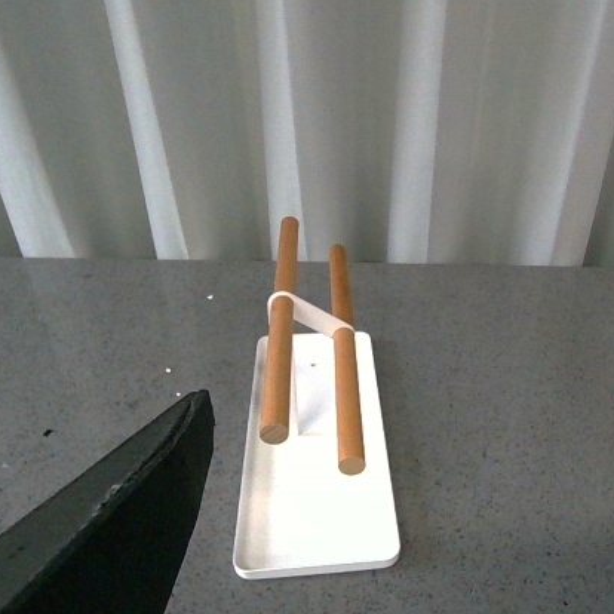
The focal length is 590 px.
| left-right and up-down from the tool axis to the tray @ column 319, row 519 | left: 6.0 cm / down: 27.2 cm |
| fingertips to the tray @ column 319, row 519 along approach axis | 19.9 cm |
